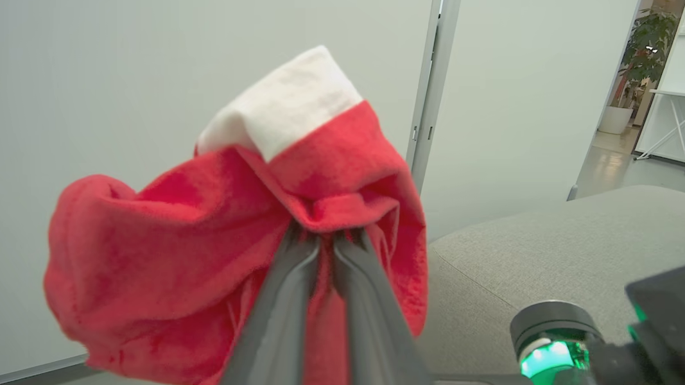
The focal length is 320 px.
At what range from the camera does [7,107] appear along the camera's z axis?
368 millimetres

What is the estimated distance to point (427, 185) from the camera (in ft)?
2.983

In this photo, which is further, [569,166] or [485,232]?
[569,166]

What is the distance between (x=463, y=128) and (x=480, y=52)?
19.5 cm

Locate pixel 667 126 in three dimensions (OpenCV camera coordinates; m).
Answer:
(3.412, -0.691, 3.367)

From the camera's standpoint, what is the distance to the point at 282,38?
53.8cm

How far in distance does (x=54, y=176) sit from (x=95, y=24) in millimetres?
234

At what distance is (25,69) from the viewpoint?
1.194 ft

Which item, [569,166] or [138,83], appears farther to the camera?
[569,166]

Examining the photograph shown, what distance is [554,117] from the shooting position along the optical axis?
1116 millimetres

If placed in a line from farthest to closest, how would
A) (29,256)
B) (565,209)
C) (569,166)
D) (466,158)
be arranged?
(569,166) → (466,158) → (565,209) → (29,256)

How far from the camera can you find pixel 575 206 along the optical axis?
77.7 centimetres

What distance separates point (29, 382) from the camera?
0.542 meters

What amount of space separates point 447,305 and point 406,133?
43.2cm

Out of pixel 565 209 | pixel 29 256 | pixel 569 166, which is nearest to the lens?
pixel 29 256

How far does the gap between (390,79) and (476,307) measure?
1.605 ft

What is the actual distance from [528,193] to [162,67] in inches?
49.11

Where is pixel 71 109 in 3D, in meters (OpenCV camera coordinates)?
(-0.392, -0.121, 0.410)

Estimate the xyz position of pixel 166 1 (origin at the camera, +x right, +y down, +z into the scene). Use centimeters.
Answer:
(-25.4, -27.9, 42.2)

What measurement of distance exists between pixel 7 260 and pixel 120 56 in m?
0.370

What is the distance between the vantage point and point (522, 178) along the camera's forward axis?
1.151 meters

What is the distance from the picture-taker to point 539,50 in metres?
0.941
